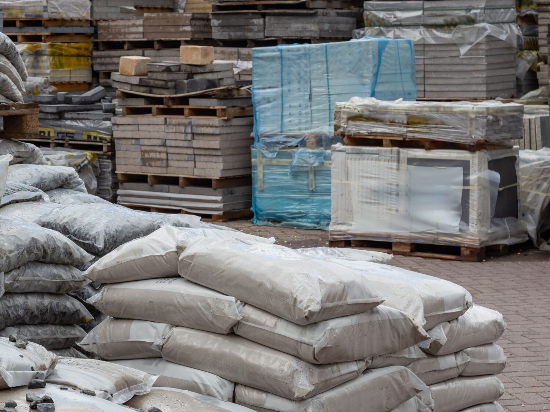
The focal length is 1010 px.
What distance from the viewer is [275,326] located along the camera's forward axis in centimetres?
445

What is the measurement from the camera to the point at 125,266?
4.92 meters

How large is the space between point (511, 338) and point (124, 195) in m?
7.55

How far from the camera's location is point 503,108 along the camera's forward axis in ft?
34.9

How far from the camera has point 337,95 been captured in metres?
12.7

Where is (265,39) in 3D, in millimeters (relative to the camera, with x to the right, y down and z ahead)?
(-150, -2507, 15152)

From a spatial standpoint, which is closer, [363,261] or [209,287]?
[209,287]

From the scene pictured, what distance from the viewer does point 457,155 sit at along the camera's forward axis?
1067 cm

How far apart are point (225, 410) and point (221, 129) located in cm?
914

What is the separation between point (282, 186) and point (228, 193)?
865 millimetres

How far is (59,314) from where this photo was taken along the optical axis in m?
5.56

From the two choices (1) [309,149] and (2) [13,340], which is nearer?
(2) [13,340]

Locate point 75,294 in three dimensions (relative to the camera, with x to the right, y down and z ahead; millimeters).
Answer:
(-1180, 525, 5914)

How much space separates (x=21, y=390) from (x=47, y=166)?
4.24 metres

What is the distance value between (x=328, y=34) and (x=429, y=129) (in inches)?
168

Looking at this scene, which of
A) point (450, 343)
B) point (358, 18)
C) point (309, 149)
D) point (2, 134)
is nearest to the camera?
point (450, 343)

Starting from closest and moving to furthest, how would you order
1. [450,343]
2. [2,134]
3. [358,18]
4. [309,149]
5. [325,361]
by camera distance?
[325,361], [450,343], [2,134], [309,149], [358,18]

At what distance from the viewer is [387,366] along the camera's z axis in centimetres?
490

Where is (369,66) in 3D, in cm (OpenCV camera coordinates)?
(119, -176, 1267)

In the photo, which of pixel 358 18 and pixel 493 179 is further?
pixel 358 18

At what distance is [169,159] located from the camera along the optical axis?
13.8 meters

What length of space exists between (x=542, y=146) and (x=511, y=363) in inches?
268

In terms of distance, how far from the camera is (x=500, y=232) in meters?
11.2
